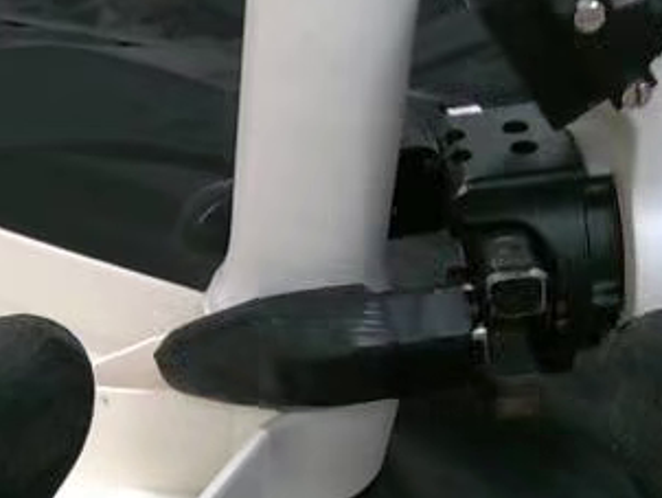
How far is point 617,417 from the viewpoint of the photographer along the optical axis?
9.9cm

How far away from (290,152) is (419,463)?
0.389 ft

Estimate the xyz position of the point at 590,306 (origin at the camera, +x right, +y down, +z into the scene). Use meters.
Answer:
(0.057, 0.013, 0.203)

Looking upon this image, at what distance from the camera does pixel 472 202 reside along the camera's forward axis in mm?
208

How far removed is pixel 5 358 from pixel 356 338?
0.124 meters

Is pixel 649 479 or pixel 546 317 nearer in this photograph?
pixel 649 479

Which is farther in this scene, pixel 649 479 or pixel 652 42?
pixel 652 42

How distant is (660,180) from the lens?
0.193 meters

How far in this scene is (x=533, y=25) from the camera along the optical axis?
0.590 ft

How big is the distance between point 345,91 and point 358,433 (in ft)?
0.291

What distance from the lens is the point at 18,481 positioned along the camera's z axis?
0.255ft

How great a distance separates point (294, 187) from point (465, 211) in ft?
0.129

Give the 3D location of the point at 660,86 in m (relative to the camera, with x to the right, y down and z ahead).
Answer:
(0.065, -0.032, 0.184)

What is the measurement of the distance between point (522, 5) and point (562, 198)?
1.82 inches

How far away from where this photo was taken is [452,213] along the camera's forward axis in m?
0.215

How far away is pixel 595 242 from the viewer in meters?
0.201

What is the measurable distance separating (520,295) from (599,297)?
1.8 centimetres

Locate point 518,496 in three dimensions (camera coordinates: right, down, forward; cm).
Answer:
(5.5, 7.3, 26.7)

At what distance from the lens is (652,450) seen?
0.091 metres

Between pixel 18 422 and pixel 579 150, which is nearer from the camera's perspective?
pixel 18 422

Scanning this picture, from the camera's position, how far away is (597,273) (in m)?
0.201
